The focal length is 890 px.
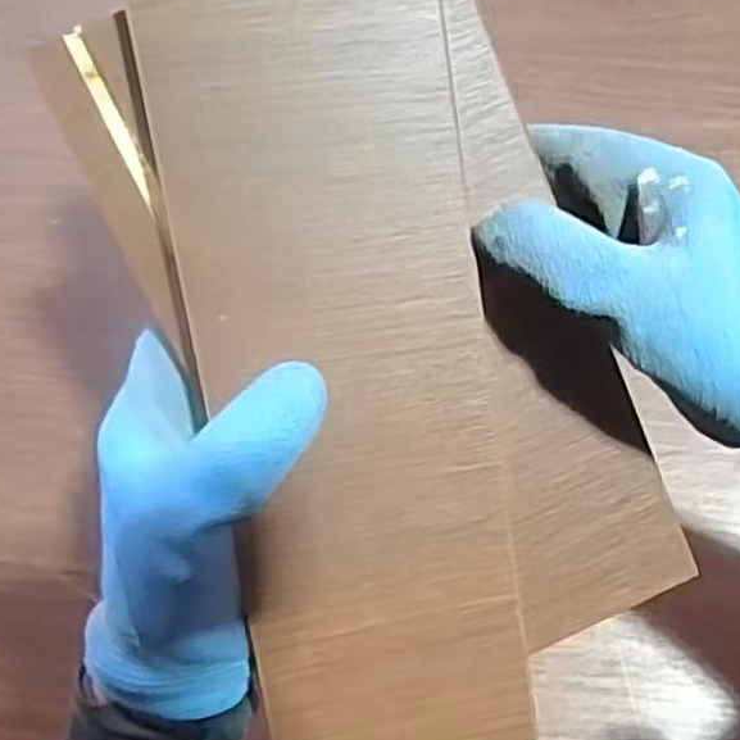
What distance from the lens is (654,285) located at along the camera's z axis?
25.3 centimetres

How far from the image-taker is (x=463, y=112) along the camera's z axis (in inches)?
11.43

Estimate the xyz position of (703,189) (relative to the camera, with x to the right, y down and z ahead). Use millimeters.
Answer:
(105, -57, 268)

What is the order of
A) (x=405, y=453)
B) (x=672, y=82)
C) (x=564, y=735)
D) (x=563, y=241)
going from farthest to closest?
(x=672, y=82), (x=564, y=735), (x=405, y=453), (x=563, y=241)

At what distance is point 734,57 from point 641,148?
14.76 inches

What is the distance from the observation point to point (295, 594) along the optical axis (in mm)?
306

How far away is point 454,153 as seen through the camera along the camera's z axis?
284 millimetres

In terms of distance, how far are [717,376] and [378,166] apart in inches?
4.89

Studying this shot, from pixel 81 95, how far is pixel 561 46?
0.42 metres

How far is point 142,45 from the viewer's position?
26.9cm

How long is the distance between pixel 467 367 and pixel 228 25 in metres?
0.13

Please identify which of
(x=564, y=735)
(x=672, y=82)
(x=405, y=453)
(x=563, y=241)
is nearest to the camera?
(x=563, y=241)

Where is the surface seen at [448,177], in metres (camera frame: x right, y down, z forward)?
(0.026, -0.063, 0.285)

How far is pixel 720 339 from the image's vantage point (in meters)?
0.25

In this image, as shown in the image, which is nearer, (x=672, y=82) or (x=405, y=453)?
(x=405, y=453)

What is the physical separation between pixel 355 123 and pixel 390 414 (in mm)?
94

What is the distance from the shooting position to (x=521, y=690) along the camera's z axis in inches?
12.42

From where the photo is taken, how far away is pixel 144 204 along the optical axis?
295 millimetres

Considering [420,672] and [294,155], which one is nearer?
[294,155]

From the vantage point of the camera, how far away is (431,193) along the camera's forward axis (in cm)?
28.5

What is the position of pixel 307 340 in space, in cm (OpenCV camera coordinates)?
(-1.9, -1.0, 28.8)

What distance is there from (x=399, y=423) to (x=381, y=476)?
0.062 feet

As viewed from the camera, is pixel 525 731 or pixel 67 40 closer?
pixel 67 40
